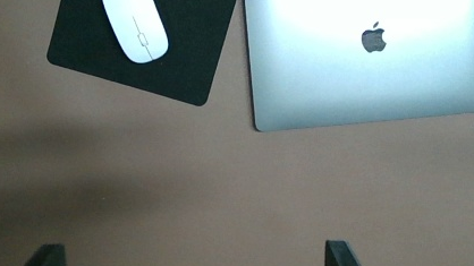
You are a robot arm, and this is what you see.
Along the direction of approach, how far does the laptop lie ahead of the tips?
Answer:
About 15.0 in
vertical offset, wrist-cam image, gripper line to the laptop
Answer:
3.6 in up
Relative to my gripper, is the laptop on the left or the right?
Answer:
Right
